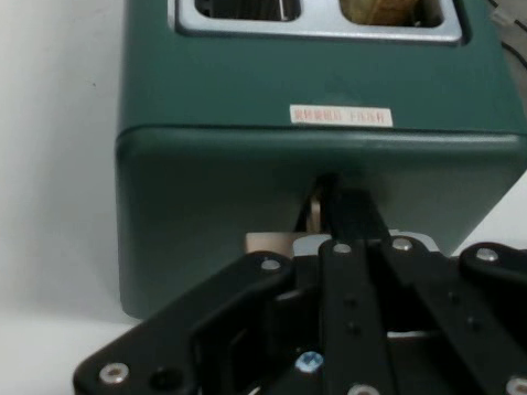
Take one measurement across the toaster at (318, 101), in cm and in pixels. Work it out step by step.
Physical size ≈ 12.2 cm
Edge pixels: (120, 101), (518, 101)
Apparent size = 518 − 120 = 398 px
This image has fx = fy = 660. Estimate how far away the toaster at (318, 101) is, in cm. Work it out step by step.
Distance = focal length × physical size / apparent size = 660 × 12.2 / 398 = 20.2 cm
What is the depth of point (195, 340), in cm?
12.1
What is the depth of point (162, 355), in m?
0.114
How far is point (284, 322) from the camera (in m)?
0.143
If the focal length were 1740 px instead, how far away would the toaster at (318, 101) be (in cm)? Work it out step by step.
Distance = focal length × physical size / apparent size = 1740 × 12.2 / 398 = 53.3 cm
